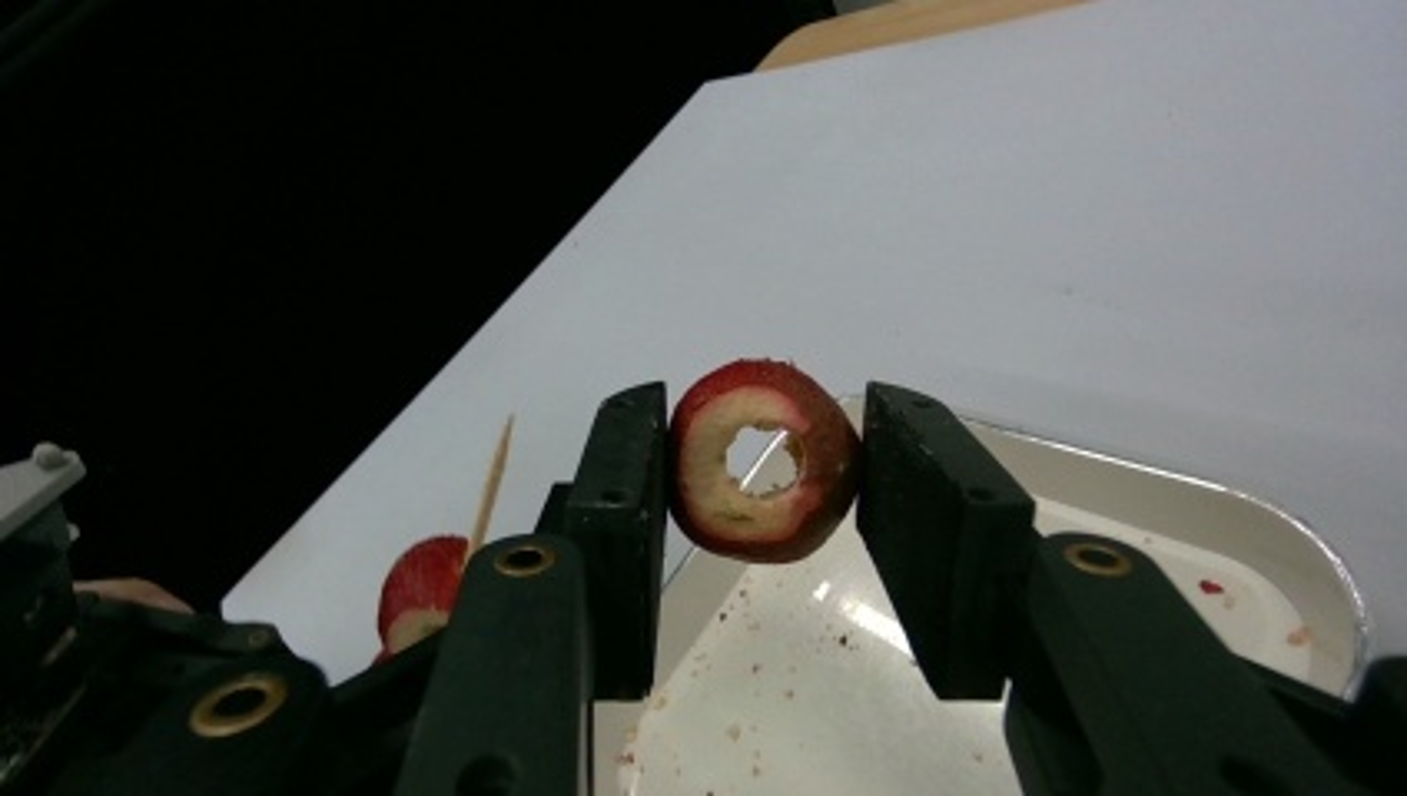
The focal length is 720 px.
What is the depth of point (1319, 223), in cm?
19.7
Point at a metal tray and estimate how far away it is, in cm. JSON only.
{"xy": [794, 708], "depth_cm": 19.2}
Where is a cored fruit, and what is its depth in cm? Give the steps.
Pixel: (768, 525)
Edges: (766, 359), (766, 562)
Apparent span = 562 - 359 = 203 px
True span ≈ 2.4 cm
Distance = focal length * true span / apparent span = 720 * 2.4 / 203 = 8.5 cm
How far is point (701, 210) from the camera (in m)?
0.44
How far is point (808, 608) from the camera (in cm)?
21.0
